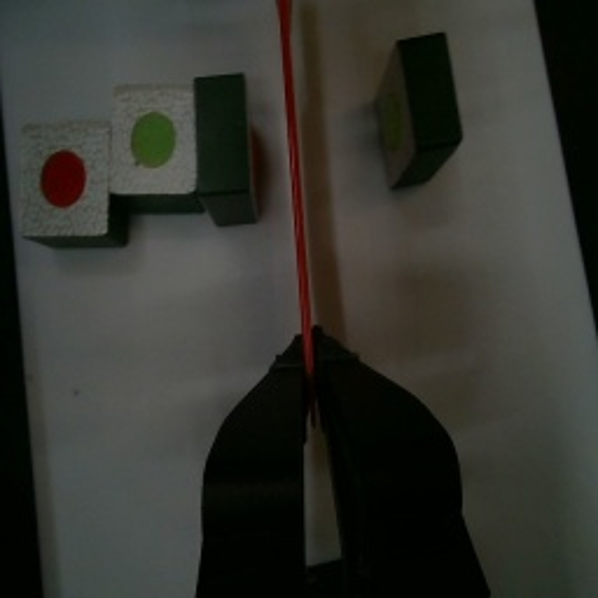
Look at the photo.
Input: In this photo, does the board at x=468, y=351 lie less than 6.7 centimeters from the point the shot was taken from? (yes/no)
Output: No.
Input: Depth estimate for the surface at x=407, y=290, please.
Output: Approx. 16.3 centimeters.
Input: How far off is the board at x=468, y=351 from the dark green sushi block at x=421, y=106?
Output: Approx. 8.4 centimeters.
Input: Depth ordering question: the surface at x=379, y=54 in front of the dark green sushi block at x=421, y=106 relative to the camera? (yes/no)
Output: No.
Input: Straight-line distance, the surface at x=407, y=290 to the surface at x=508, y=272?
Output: Approx. 4.7 centimeters.
